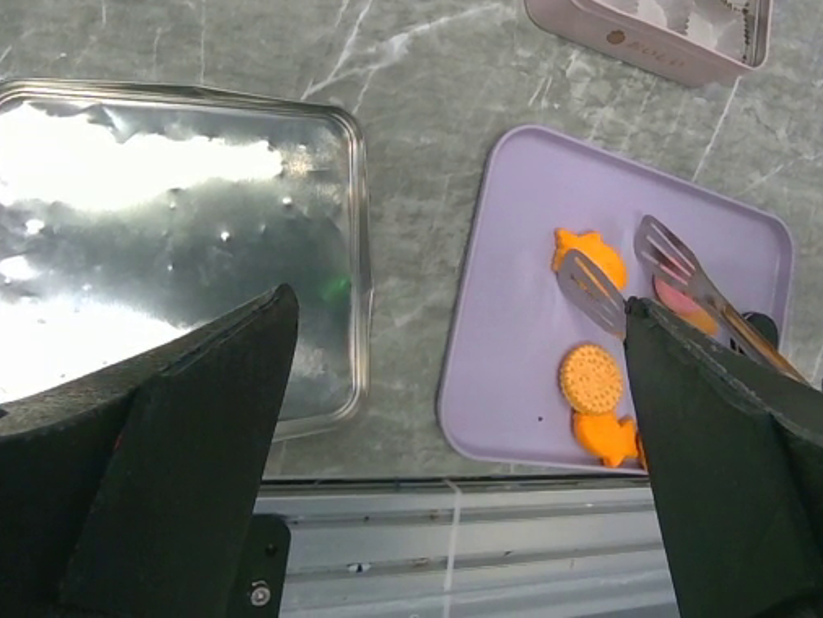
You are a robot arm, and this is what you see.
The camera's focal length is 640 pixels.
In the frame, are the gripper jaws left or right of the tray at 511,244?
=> Left.
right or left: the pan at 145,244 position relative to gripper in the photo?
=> Left.
